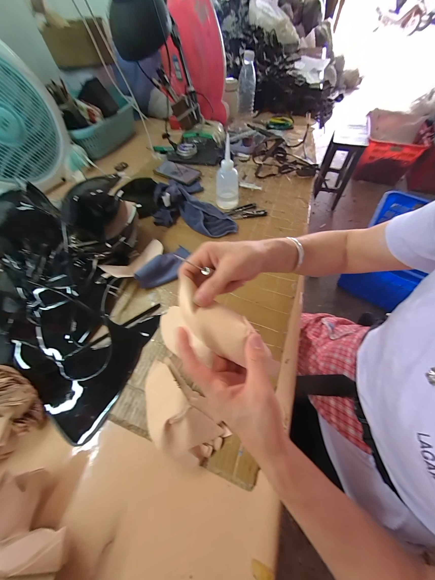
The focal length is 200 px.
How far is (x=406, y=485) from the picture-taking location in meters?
0.222

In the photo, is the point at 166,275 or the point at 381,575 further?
the point at 166,275

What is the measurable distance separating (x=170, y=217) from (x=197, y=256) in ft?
1.217

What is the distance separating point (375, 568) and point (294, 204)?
2.143 ft

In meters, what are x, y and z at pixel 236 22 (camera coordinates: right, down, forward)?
(0.134, -1.848, 1.380)

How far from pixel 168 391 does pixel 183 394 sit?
25 mm

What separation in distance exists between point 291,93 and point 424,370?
125.5 cm

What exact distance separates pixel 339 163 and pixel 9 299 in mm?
2833

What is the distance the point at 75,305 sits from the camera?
0.394m

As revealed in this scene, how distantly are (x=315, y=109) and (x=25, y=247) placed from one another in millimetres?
1371

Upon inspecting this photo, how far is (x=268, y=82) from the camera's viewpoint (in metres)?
0.943

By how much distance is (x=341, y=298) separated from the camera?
1.279 m

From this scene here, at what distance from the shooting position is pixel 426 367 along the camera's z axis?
19.5 centimetres

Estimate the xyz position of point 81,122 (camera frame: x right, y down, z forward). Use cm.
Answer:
(-49.8, -61.5, 73.0)

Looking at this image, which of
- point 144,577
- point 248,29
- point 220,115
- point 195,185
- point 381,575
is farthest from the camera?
point 248,29

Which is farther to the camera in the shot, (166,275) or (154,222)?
(154,222)

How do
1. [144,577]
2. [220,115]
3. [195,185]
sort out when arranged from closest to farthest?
[144,577], [195,185], [220,115]

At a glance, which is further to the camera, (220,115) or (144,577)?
(220,115)

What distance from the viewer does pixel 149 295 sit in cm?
44.6

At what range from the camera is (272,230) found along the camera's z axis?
53.8 cm

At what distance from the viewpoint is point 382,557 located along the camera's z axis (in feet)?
0.604

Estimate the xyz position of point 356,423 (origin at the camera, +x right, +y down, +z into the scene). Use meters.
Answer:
(0.201, 0.193, 0.289)

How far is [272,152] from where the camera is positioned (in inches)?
28.16
